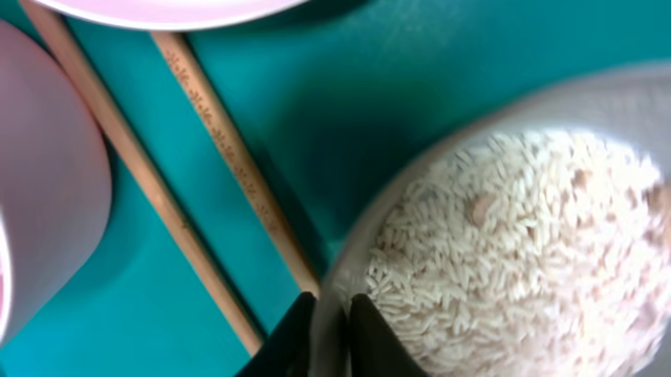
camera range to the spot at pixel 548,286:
9.8 cm.
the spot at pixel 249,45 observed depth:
10.3 cm.
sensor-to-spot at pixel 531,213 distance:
9.5 cm.
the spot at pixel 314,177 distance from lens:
11.2 cm.
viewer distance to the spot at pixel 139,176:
11.4 cm.
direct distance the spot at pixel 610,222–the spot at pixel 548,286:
2.5 cm.
